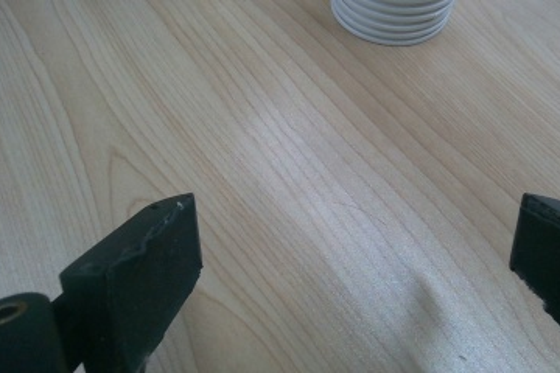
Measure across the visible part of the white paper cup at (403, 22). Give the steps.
Real size ≈ 6.0 cm
Edges: (339, 22), (445, 22)
Size in the image = 445 - 339 = 106 px
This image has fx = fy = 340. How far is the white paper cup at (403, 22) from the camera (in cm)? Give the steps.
Distance from the camera = focal length * real size / size in the image = 340 * 6.0 / 106 = 19.2 cm
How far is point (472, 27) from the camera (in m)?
0.204
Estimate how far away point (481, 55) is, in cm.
19.2
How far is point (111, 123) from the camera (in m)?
0.162
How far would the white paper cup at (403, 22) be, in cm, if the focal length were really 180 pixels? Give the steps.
Distance from the camera = focal length * real size / size in the image = 180 * 6.0 / 106 = 10.2 cm
